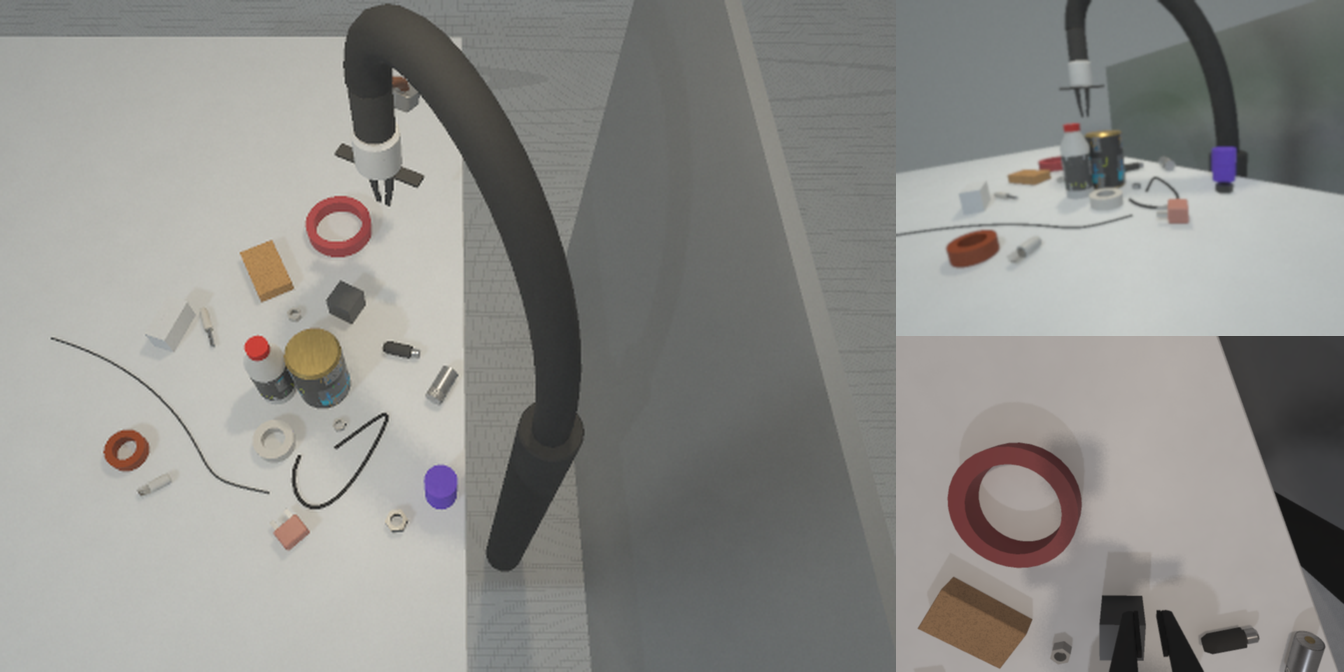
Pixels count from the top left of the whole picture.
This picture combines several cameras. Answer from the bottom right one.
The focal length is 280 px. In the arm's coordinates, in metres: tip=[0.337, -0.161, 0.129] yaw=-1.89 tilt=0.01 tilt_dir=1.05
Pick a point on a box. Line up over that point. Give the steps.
Box: pixel (975, 623)
Spot straight below the gripper: (1133, 507)
Gap right in the picture ≈ -0.150 m
Gap up in the picture ≈ -0.102 m
Picture right, in the arm's axes = (cos(yaw), sin(yaw)) = (cos(-1.89), sin(-1.89)) = (-0.314, -0.949)
Picture up, in the arm's axes = (-sin(yaw), cos(yaw)) = (0.949, -0.314)
Move = gap right * picture right + gap up * picture up = -0.150 * (-0.314, -0.949) + (-0.102) * (0.949, -0.314) = (-0.050, 0.174) m
New position = tip + move = (0.337, -0.161) + (-0.050, 0.174) = (0.287, 0.013) m
Length of the move = sqrt((-0.050)^2 + 0.174^2) = 0.181 m
Lined up to begin with (within 0.02 m)? 0.181 >= 0.02, so no
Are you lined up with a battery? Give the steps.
Battery: pixel (1305, 653)
Spot straight below the gripper: (1133, 507)
Gap right in the picture ≈ 0.164 m
Gap up in the picture ≈ -0.148 m
Picture right, in the arm's axes = (cos(yaw), sin(yaw)) = (cos(-1.89), sin(-1.89)) = (-0.314, -0.949)
Picture up, in the arm's axes = (-sin(yaw), cos(yaw)) = (0.949, -0.314)
Move = gap right * picture right + gap up * picture up = 0.164 * (-0.314, -0.949) + (-0.148) * (0.949, -0.314) = (-0.192, -0.109) m
New position = tip + move = (0.337, -0.161) + (-0.192, -0.109) = (0.145, -0.270) m
Length of the move = sqrt((-0.192)^2 + (-0.109)^2) = 0.221 m
Lined up (within 0.02 m)? 0.221 >= 0.02, so no
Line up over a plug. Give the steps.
Plug: pixel (1229, 640)
Spot straight below the gripper: (1133, 507)
Gap right in the picture ≈ 0.091 m
Gap up in the picture ≈ -0.135 m
Picture right, in the arm's axes = (cos(yaw), sin(yaw)) = (cos(-1.89), sin(-1.89)) = (-0.314, -0.949)
Picture up, in the arm's axes = (-sin(yaw), cos(yaw)) = (0.949, -0.314)
Move = gap right * picture right + gap up * picture up = 0.091 * (-0.314, -0.949) + (-0.135) * (0.949, -0.314) = (-0.157, -0.044) m
New position = tip + move = (0.337, -0.161) + (-0.157, -0.044) = (0.180, -0.205) m
Length of the move = sqrt((-0.157)^2 + (-0.044)^2) = 0.163 m
Lined up to begin with (within 0.02 m)? 0.163 >= 0.02, so no
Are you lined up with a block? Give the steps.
Block: pixel (1113, 620)
Spot straight below the gripper: (1133, 507)
Gap right in the picture ≈ -0.020 m
Gap up in the picture ≈ -0.091 m
Picture right, in the arm's axes = (cos(yaw), sin(yaw)) = (cos(-1.89), sin(-1.89)) = (-0.314, -0.949)
Picture up, in the arm's axes = (-sin(yaw), cos(yaw)) = (0.949, -0.314)
Move = gap right * picture right + gap up * picture up = -0.020 * (-0.314, -0.949) + (-0.091) * (0.949, -0.314) = (-0.080, 0.048) m
New position = tip + move = (0.337, -0.161) + (-0.080, 0.048) = (0.257, -0.113) m
Length of the move = sqrt((-0.080)^2 + 0.048^2) = 0.093 m
Lined up (within 0.02 m)? 0.093 >= 0.02, so no
